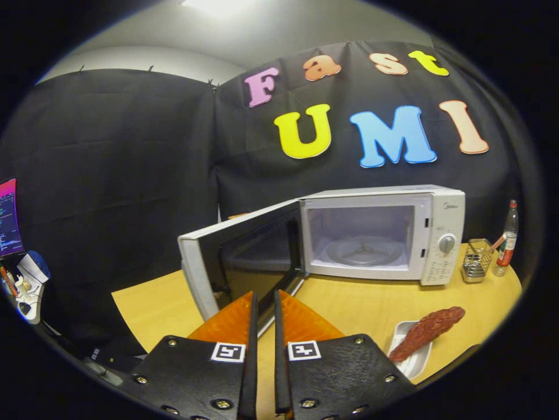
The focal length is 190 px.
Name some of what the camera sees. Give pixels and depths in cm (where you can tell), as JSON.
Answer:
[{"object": "small white dish", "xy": [411, 359]}, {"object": "red label", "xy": [509, 243]}, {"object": "wooden table", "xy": [353, 303], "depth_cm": 33.5}, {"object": "lit monitor", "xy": [3, 217]}, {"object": "glass turntable", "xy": [364, 252]}, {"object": "wire holder", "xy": [477, 261]}]

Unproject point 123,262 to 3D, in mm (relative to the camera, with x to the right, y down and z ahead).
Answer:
(-759, 285, 665)

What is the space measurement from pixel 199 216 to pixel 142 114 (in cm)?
78.9

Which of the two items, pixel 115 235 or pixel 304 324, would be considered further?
pixel 115 235

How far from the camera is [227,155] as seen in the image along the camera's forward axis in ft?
3.536

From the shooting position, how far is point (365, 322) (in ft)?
0.876

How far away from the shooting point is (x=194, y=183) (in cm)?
99.8

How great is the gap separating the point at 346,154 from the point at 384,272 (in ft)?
1.990

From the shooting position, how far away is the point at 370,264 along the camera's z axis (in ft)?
1.354

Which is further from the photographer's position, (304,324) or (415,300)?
(415,300)

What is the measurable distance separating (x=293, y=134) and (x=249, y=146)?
0.271 metres

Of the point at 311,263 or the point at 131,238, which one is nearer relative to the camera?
the point at 311,263

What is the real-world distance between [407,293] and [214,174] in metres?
1.150

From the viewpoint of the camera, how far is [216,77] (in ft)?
3.775

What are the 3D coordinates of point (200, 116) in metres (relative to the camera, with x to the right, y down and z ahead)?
(-0.499, -0.700, 1.022)

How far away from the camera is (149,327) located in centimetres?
25.7

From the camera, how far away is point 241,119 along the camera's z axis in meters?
1.032

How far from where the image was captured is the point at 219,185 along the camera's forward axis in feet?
3.661
